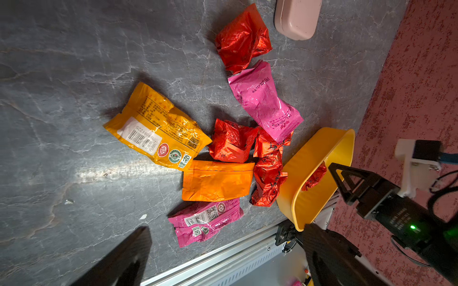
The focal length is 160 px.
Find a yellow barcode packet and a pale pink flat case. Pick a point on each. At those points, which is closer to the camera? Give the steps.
Yellow barcode packet: at (158, 131), depth ~ 16.2 cm
Pale pink flat case: at (297, 17), depth ~ 22.3 cm
Compare the depths: 16.2 < 22.3
Closer: yellow barcode packet
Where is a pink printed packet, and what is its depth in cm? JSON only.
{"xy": [205, 220], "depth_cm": 23.4}
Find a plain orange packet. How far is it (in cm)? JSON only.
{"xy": [218, 183], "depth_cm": 23.3}
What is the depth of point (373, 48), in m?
0.45
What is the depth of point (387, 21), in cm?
45.2
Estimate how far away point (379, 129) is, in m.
0.59
